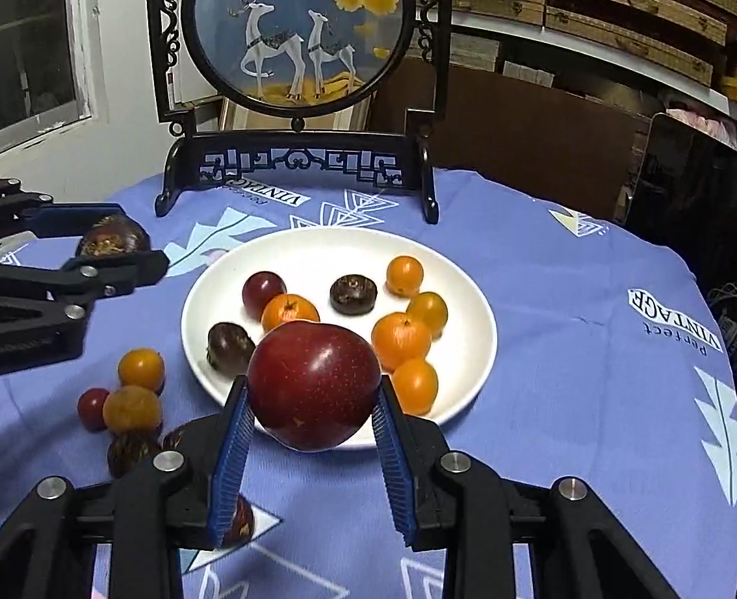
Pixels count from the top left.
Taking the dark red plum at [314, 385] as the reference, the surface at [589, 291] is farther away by 31.7 cm.
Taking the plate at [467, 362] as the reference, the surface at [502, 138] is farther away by 78.5 cm.
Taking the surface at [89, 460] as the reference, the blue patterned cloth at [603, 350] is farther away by 12.8 cm.
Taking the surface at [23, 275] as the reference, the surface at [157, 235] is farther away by 34.4 cm.
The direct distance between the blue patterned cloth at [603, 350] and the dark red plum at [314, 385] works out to 34.8 cm.
